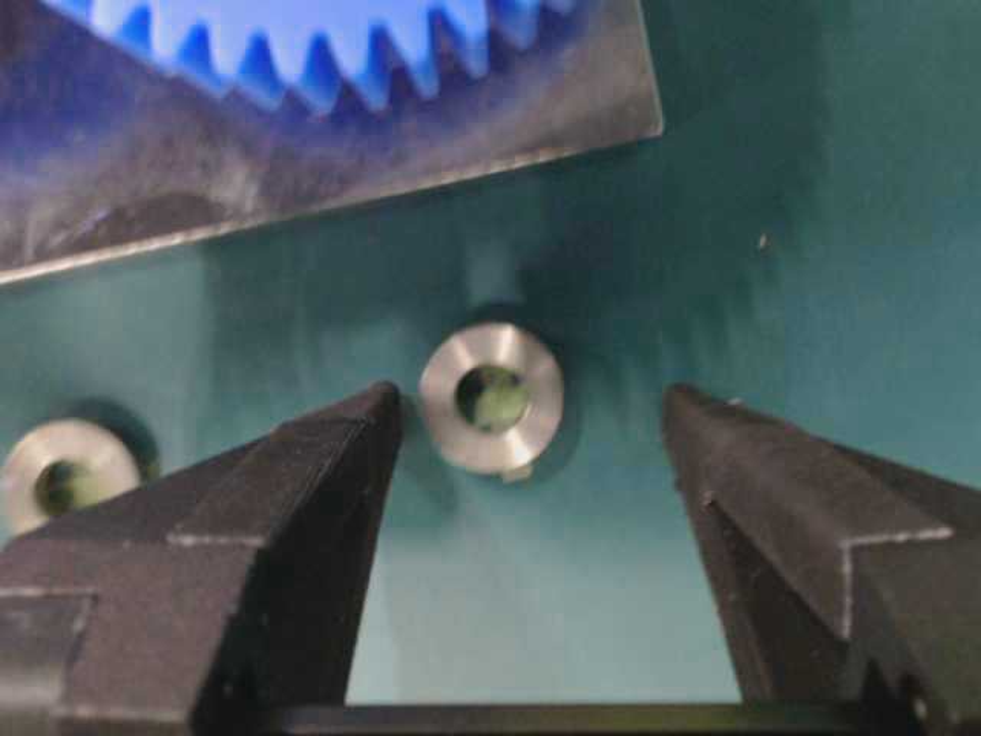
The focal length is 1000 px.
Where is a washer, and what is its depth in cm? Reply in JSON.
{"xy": [498, 344], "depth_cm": 16.1}
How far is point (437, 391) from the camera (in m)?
0.163
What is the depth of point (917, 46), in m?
0.159
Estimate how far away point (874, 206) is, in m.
0.162
